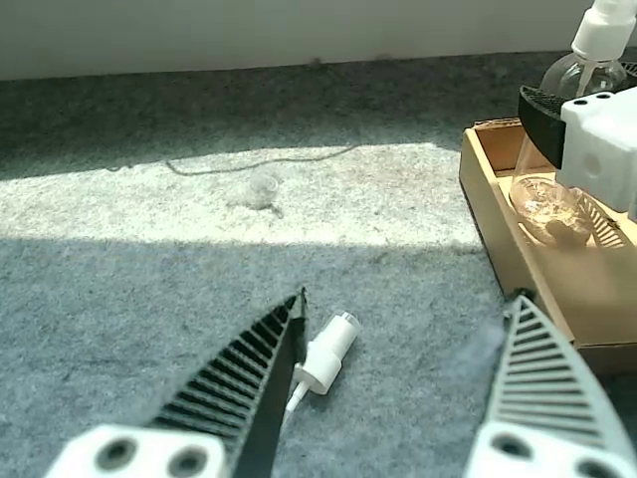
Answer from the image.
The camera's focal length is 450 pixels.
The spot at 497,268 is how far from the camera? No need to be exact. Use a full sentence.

From the lens, the spot at 497,268 is about 26 cm away.

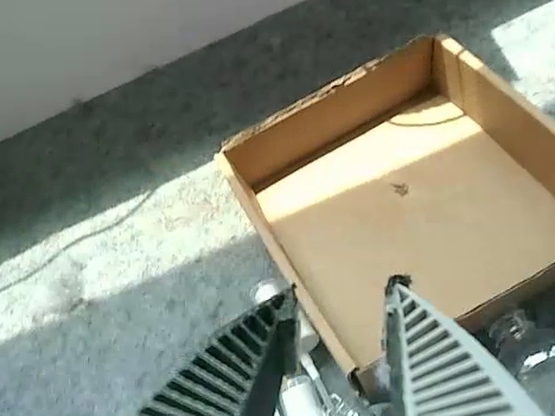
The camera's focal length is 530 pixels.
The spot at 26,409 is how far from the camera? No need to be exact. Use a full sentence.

From the lens, the spot at 26,409 is about 30 cm away.

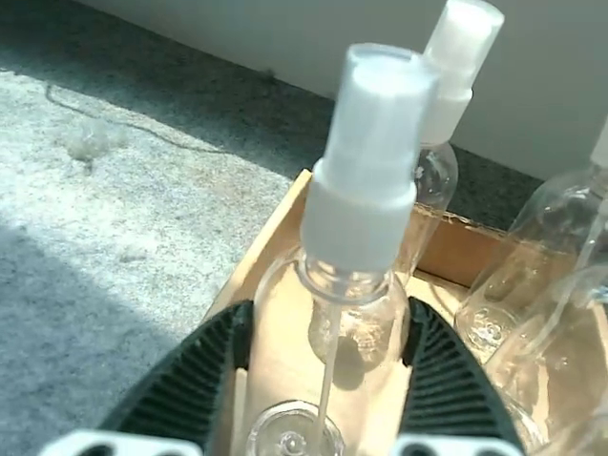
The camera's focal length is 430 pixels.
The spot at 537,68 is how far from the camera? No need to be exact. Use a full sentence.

From the lens, the spot at 537,68 is about 28 cm away.

